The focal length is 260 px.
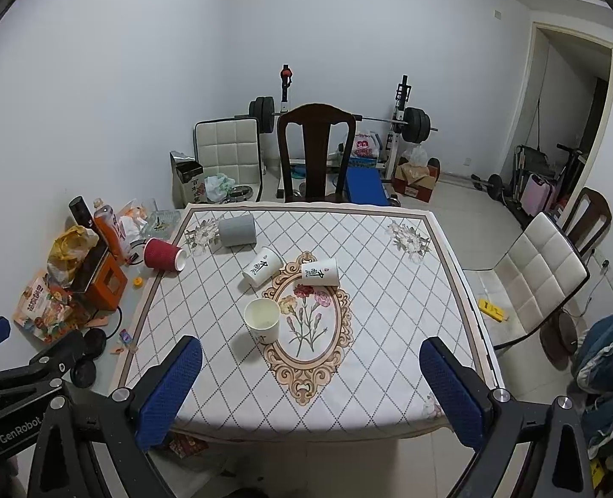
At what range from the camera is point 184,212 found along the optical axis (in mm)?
892

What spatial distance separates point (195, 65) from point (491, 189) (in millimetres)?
3203

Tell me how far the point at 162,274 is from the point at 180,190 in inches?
29.70

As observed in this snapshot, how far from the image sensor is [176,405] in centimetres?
8.4

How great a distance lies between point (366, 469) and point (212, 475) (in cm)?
67.4

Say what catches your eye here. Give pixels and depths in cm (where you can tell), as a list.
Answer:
- red ribbed cup [164, 254]: 64.9 cm
- diamond-patterned tablecloth [397, 281]: 68.3 cm
- upright white paper cup [263, 320]
- grey cup [238, 230]: 71.5 cm
- table [397, 357]: 52.4 cm

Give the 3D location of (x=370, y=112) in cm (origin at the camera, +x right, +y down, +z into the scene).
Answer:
(59.8, -130.4, 221.8)

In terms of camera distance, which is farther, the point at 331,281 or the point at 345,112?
the point at 345,112

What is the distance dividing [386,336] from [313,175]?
1.118 meters

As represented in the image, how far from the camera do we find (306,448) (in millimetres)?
895

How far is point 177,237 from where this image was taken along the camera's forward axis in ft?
2.604

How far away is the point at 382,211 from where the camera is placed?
905 mm

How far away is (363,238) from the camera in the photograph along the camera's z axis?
2.630 ft

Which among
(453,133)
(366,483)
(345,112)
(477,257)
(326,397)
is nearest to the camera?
(326,397)

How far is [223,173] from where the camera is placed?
1.568m

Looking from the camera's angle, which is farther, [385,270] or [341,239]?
[341,239]

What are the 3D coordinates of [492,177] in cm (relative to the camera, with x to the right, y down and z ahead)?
(221.8, -89.7, 249.6)

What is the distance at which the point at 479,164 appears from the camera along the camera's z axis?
100.37 inches
